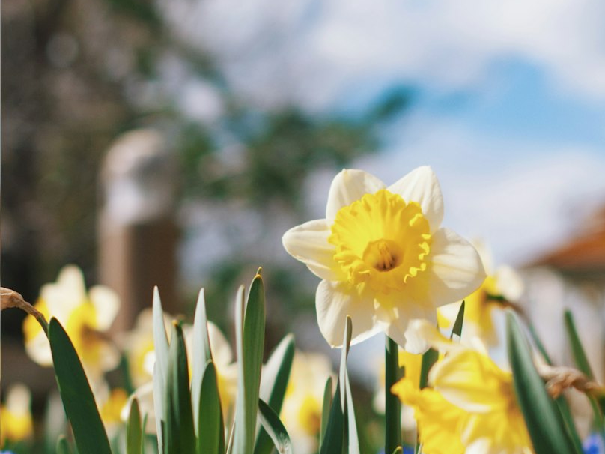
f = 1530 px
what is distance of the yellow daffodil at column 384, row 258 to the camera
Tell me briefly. It's about 28.2 in away.
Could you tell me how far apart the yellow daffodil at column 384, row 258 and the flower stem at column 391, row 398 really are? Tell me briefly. About 2.7 in, straight-line.
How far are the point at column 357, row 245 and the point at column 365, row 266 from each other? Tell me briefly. Around 0.4 in, point to point.
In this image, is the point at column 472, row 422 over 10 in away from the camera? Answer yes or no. Yes.
